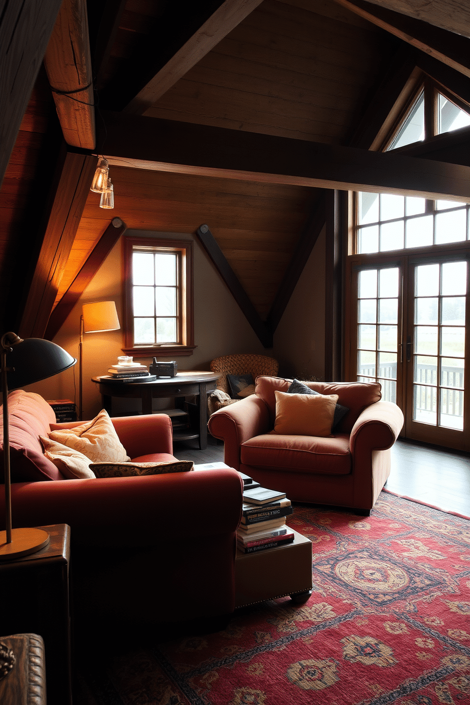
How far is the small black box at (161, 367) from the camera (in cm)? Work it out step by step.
Endpoints: (149, 367), (177, 367)
Actual span ~ 29.7 cm
Apparent span = 177 - 149 = 28 px
Focal length ~ 510 px
Depth = focal length * actual span / apparent span = 510 * 29.7 / 28 = 541.0 cm
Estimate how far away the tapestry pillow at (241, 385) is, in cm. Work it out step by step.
Endpoints: (229, 386), (255, 386)
Actual span ~ 30.5 cm
Apparent span = 255 - 229 = 26 px
Depth = focal length * actual span / apparent span = 510 * 30.5 / 26 = 598.3 cm
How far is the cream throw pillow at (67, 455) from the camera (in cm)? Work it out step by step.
Endpoints: (39, 436), (95, 477)
Actual span ~ 31.5 cm
Apparent span = sqrt((95 - 39)**2 + (477 - 436)**2) = 69 px
Depth = focal length * actual span / apparent span = 510 * 31.5 / 69 = 232.8 cm
